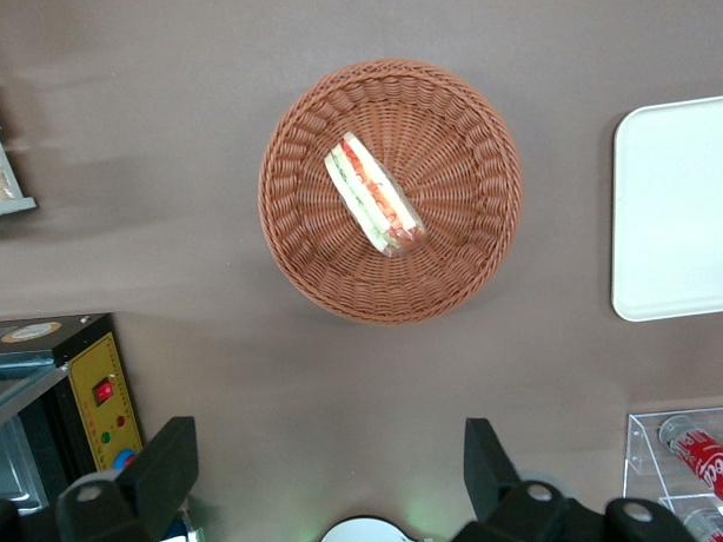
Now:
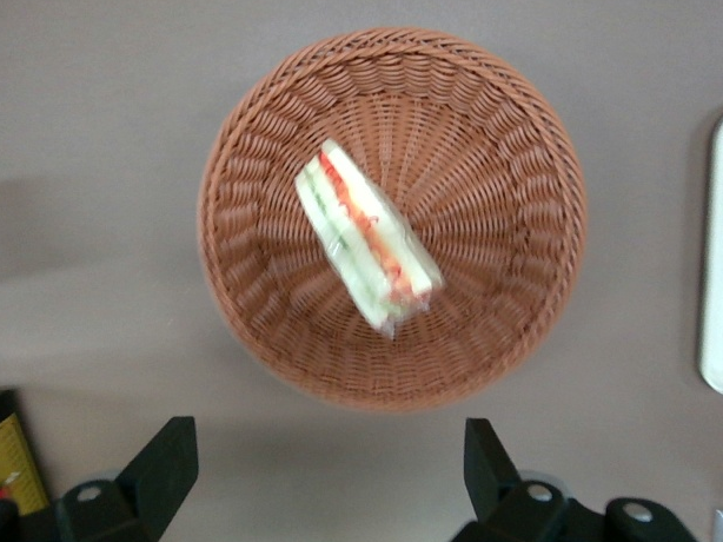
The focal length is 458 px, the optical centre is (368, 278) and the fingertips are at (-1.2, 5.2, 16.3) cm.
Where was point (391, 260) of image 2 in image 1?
[390, 209]
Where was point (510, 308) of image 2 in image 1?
[473, 253]
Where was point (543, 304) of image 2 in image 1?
[494, 248]
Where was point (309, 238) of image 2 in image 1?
[332, 201]
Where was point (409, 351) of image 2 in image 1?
[401, 284]
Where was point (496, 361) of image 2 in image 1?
[461, 289]
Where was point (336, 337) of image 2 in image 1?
[349, 275]
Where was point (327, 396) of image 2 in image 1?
[344, 312]
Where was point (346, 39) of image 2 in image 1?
[363, 66]
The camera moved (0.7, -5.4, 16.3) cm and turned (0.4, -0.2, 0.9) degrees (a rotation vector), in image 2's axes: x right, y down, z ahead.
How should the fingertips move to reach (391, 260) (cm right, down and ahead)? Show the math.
Same point in image 1: (390, 209)
Lens distortion: small
With the camera's turn undone = (390, 209) rotated by (-0.4, 0.2, -0.9) degrees = (391, 212)
Parallax in y = 212 − 260 = -48 px
Pixels from centre = 212 − 278 = -66 px
Depth = (focal length × move down − pixels from centre × move ahead) / parallax = (458 × (-5.4) − (-66) × 16.3) / (-48) = (-2473.2 − (-1075.8)) / (-48) = -1397.4 / (-48) = 29.1 cm
Right of the camera = (x − centre x) × depth / focal length = (391 − 368) × 29.1 / 458 = 1.5 cm
Down from the camera = (y − centre y) × depth / focal length = (260 − 278) × 29.1 / 458 = -1.1 cm
Offset = (right, down, depth) − fingertips = (1.5, -1.1, 29.1) − (-1.2, 5.2, 16.3) = (2.7, -6.3, 12.8) cm
If I closed now, would that point be between the fingertips? no
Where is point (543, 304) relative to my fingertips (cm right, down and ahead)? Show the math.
Same point in image 1: (494, 248)
Lens distortion: small
With the camera's turn undone = (494, 248) rotated by (-0.4, 0.2, -0.9) degrees = (495, 249)
Parallax in y = 249 − 304 = -55 px
Pixels from centre = 249 − 278 = -29 px
Depth = (focal length × move down − pixels from centre × move ahead) / parallax = (458 × (-5.4) − (-29) × 16.3) / (-55) = (-2473.2 − (-472.7)) / (-55) = -2000.5 / (-55) = 36.4 cm
Right of the camera = (x − centre x) × depth / focal length = (543 − 368) × 36.4 / 458 = 13.9 cm
Down from the camera = (y − centre y) × depth / focal length = (304 − 278) × 36.4 / 458 = 2.1 cm
Offset = (right, down, depth) − fingertips = (13.9, 2.1, 36.4) − (-1.2, 5.2, 16.3) = (15.1, -3.1, 20.1) cm
If I closed now, would that point be between the fingertips? no
